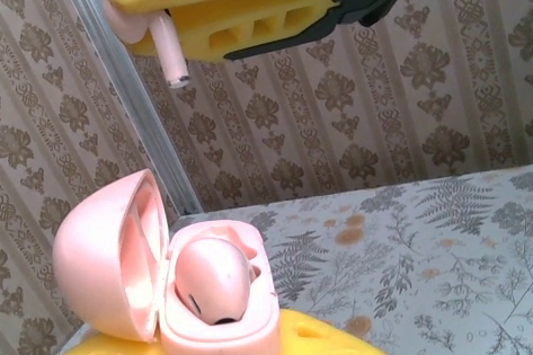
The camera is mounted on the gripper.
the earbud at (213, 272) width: 13mm
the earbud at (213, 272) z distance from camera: 69mm
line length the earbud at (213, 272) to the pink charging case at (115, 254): 15mm
